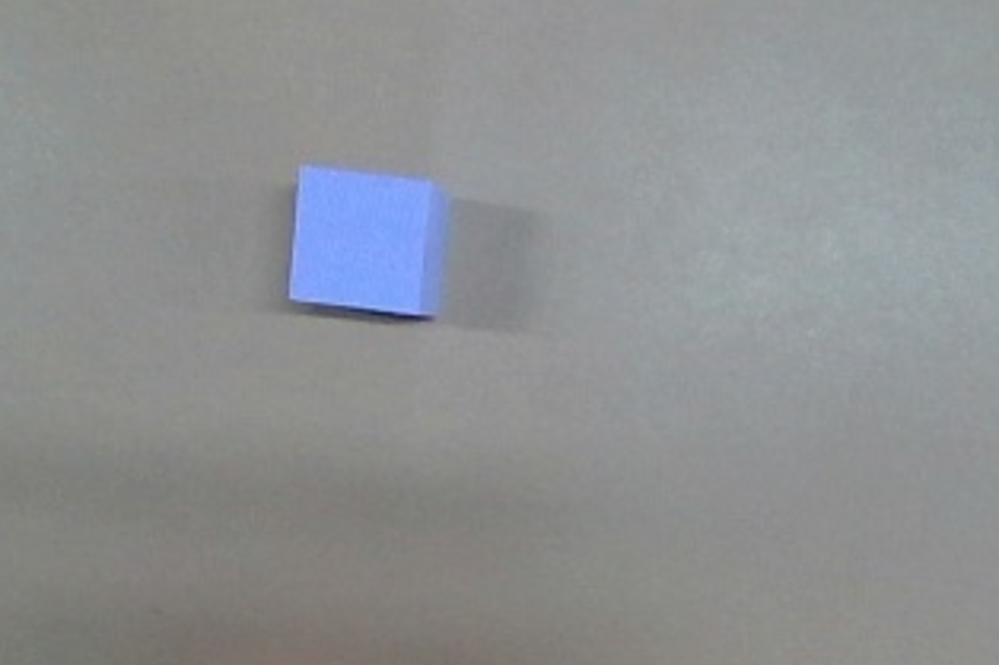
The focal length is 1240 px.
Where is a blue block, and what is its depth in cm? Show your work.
Location: (370, 233)
Edges: (293, 233), (445, 249)
Size in the image = √((445 - 293)² + (249 - 233)²) = 153 px
True size ≈ 6.8 cm
Distance = focal length × true size / size in the image = 1240 × 6.8 / 153 = 55.1 cm
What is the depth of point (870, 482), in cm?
61.7
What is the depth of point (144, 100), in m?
0.604
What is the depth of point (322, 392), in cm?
62.3
